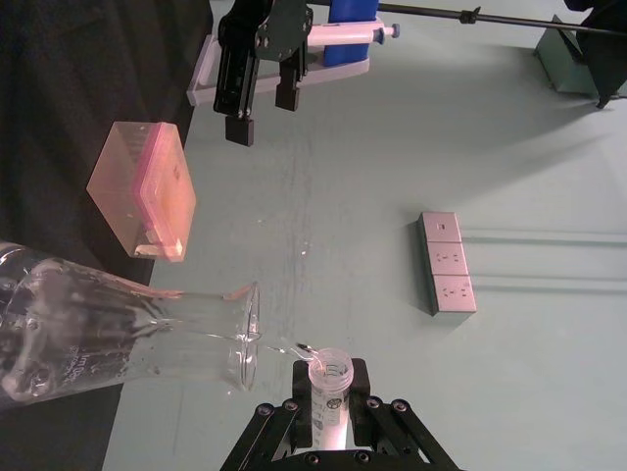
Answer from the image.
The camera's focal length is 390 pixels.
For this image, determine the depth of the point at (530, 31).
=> 1434 mm.
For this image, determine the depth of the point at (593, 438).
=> 731 mm.
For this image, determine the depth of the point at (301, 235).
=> 902 mm.
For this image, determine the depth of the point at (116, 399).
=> 398 mm.
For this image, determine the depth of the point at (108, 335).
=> 143 mm.
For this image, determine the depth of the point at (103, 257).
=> 352 mm.
